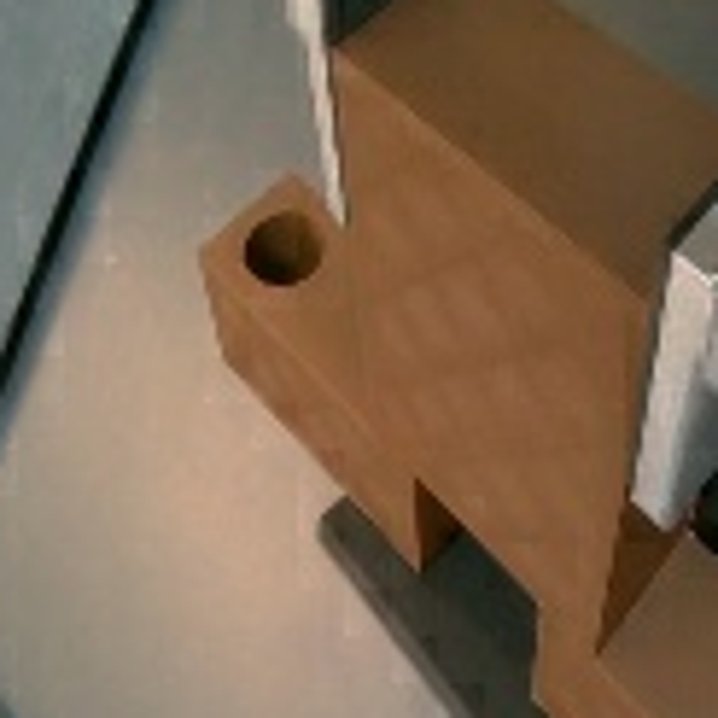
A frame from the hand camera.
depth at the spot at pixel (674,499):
12cm
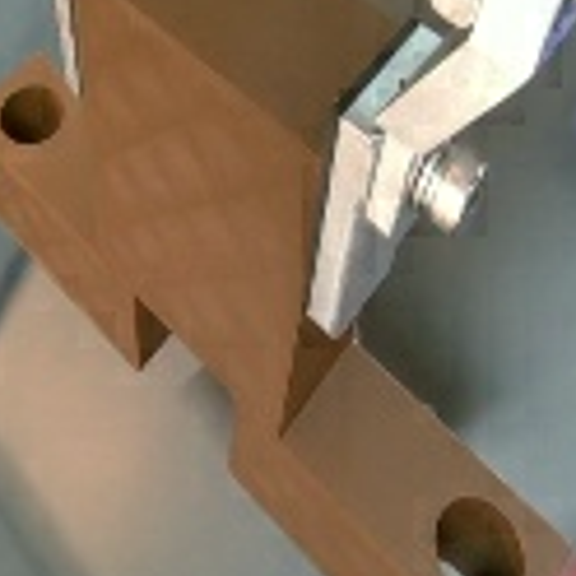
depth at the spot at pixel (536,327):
40cm
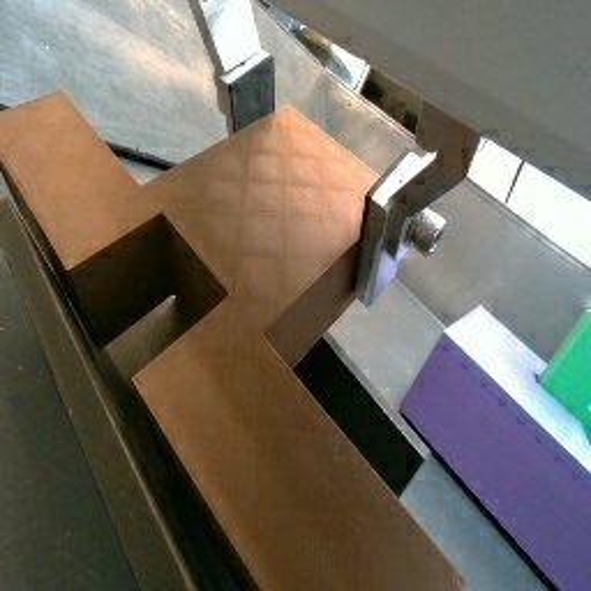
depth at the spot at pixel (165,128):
32cm
